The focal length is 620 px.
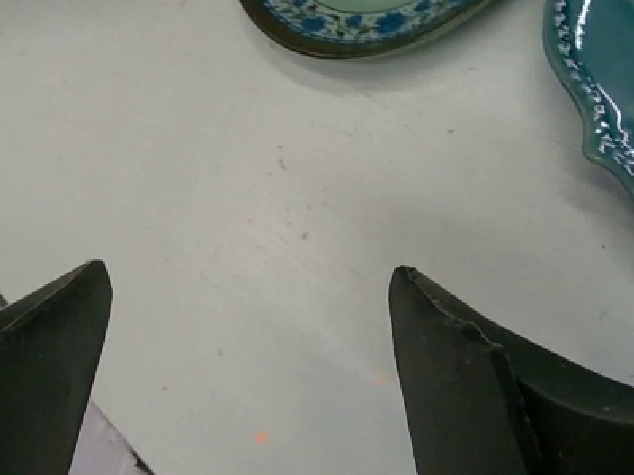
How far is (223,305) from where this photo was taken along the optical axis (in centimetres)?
27.7

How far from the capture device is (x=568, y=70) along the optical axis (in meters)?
0.186

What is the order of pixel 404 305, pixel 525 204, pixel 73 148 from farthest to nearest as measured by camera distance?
pixel 73 148
pixel 525 204
pixel 404 305

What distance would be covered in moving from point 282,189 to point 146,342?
0.104m

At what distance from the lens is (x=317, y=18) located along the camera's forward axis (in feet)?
0.842

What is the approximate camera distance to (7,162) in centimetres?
38.1

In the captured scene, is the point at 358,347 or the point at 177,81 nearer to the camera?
the point at 358,347

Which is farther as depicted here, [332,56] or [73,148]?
[73,148]

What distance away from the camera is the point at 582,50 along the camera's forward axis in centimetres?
18.6

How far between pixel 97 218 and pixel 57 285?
0.216 metres

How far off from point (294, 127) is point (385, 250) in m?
0.068

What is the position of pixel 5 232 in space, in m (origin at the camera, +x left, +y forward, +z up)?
(0.194, 0.374, 0.003)

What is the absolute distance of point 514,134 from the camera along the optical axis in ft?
0.713

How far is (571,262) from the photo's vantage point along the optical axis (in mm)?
204

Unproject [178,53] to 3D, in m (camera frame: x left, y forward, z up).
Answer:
(0.070, 0.308, 0.093)

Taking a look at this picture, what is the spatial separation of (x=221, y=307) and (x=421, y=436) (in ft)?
0.542

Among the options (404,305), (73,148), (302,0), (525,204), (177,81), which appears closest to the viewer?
(404,305)

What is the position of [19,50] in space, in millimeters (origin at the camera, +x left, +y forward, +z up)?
(194, 388, 122)

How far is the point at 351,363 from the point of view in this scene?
0.241m

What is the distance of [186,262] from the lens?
29.1 centimetres

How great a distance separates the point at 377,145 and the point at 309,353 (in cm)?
8.7

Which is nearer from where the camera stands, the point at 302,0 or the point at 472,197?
the point at 472,197

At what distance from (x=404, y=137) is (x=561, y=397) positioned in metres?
0.173
